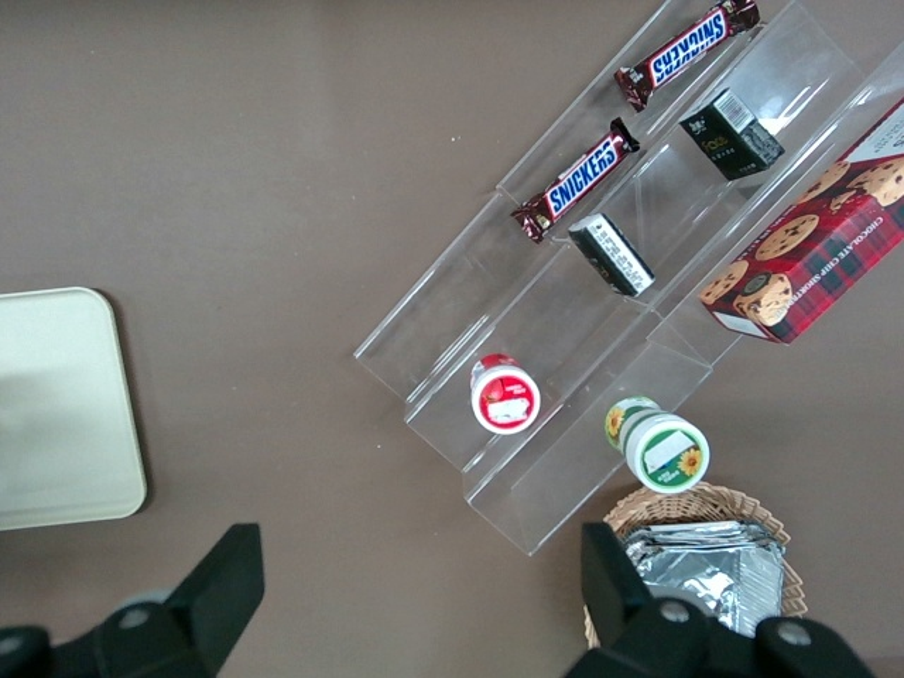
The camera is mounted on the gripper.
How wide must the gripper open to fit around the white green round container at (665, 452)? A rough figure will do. It's about 49 millimeters across.
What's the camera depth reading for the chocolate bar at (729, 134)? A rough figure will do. 430 millimeters, roughly.
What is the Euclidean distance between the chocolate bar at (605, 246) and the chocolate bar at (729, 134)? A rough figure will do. My estimate is 130 millimeters.
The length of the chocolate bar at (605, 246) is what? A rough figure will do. It comes to about 69 millimeters.
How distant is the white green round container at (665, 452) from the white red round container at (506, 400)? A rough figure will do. Approximately 110 millimeters.
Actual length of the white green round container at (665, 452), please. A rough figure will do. Probably 84 millimeters.
